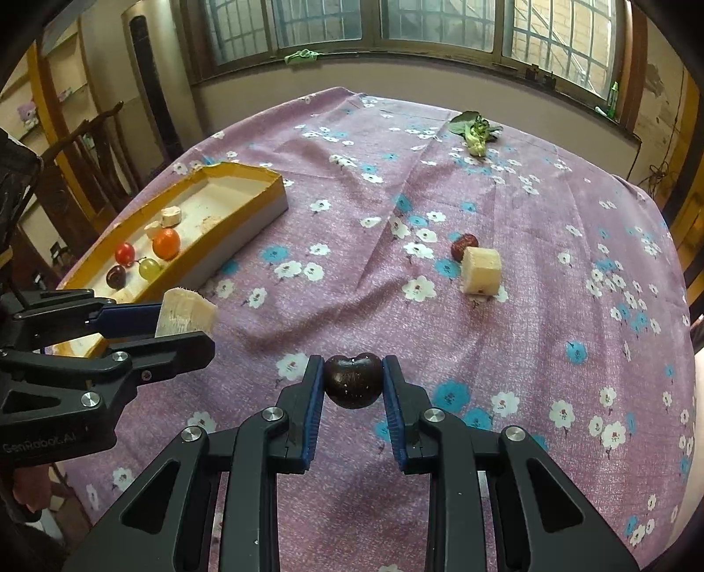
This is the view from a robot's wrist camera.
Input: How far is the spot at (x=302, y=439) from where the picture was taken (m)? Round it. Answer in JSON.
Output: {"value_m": 0.07}
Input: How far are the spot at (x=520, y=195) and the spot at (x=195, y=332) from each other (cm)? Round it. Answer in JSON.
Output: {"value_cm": 38}
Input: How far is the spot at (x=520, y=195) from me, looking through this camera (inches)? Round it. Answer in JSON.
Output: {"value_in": 12}
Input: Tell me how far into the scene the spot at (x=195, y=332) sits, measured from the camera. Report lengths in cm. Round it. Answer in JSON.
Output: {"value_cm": 11}
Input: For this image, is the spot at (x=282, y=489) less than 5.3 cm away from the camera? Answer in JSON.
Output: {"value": false}
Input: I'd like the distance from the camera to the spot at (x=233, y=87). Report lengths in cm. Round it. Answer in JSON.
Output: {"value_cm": 128}
